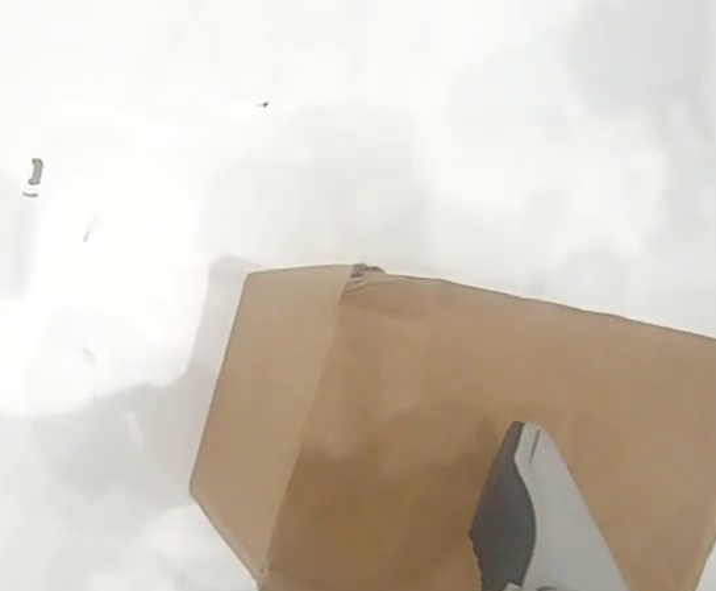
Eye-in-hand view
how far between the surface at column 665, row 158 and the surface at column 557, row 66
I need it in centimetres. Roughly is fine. 6 cm
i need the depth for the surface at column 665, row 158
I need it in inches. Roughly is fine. 12 in
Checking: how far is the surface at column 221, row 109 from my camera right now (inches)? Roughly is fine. 8 in
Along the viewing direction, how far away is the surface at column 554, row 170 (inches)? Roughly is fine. 11 in
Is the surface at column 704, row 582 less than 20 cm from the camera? no
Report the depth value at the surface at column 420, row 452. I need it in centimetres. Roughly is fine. 13 cm
